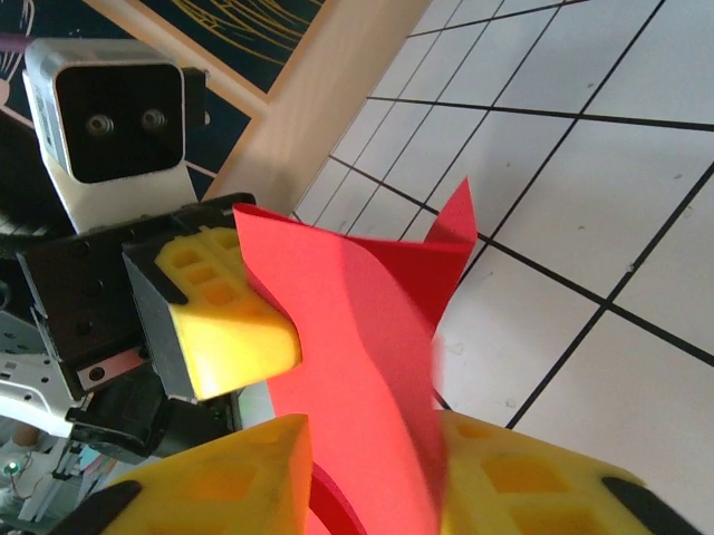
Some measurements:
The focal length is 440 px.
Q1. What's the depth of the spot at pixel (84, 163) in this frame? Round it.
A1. 15 centimeters

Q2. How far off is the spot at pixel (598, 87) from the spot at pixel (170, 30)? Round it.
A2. 57 centimeters

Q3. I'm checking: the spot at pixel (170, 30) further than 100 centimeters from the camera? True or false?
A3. false

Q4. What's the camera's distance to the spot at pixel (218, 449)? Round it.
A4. 7 centimeters

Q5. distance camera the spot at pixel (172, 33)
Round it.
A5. 61 centimeters

